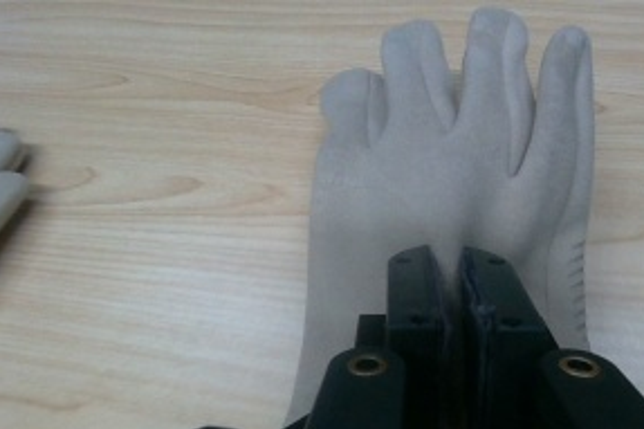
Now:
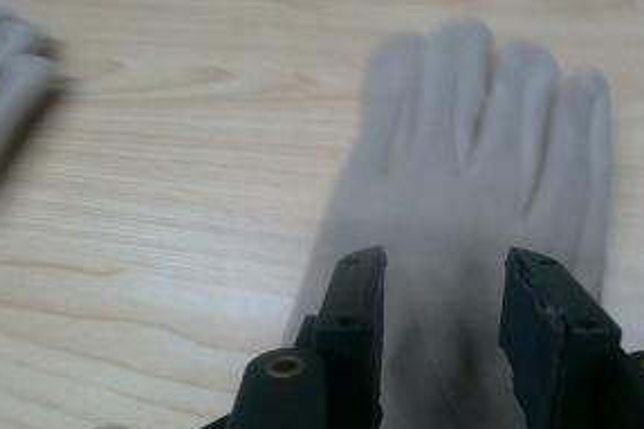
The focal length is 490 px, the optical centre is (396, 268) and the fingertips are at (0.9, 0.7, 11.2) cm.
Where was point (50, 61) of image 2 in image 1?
[27, 177]
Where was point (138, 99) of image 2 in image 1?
[111, 212]
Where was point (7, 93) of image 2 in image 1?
out of view
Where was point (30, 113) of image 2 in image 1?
[3, 229]
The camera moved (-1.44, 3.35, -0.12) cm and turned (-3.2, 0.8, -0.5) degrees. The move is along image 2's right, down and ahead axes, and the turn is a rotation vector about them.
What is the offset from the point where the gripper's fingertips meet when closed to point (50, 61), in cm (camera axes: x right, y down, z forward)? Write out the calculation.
In image 1: (27, 177)
Lens distortion: small
Without the rotation = (27, 177) rotated by (3.2, -0.8, 0.5) degrees = (12, 144)
Parallax in y = 144 - 61 = 83 px
Pixels from centre = 144 - 268 = -124 px
Depth = (focal length * move down - pixels from centre * move ahead) / parallax = (490 * 3.35 - (-124) * (-0.12)) / 83 = (1641.5 - 14.88) / 83 = 1626.62 / 83 = 19.6 cm
Right of the camera: about -14.0 cm
Down from the camera: about -8.4 cm
From the fingertips = (right, down, depth) - fingertips = (-14.0, -8.4, 19.6) - (0.9, 0.7, 11.2) = (-14.9, -9.1, 8.4) cm
Between the fingers? no
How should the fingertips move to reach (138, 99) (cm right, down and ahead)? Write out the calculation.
In image 1: (111, 212)
Lens distortion: small
Without the rotation = (111, 212) rotated by (3.2, -0.8, 0.5) degrees = (100, 181)
Parallax in y = 181 - 99 = 82 px
Pixels from centre = 181 - 268 = -87 px
Depth = (focal length * move down - pixels from centre * move ahead) / parallax = (490 * 3.35 - (-87) * (-0.12)) / 82 = (1641.5 - 10.44) / 82 = 1631.06 / 82 = 19.9 cm
Right of the camera = (x - centre x) * depth / focal length = (138 - 396) * 19.9 / 490 = -10.5 cm
Down from the camera = (y - centre y) * depth / focal length = (99 - 268) * 19.9 / 490 = -6.9 cm
From the fingertips = (right, down, depth) - fingertips = (-10.5, -6.9, 19.9) - (0.9, 0.7, 11.2) = (-11.4, -7.6, 8.7) cm
Between the fingers? no
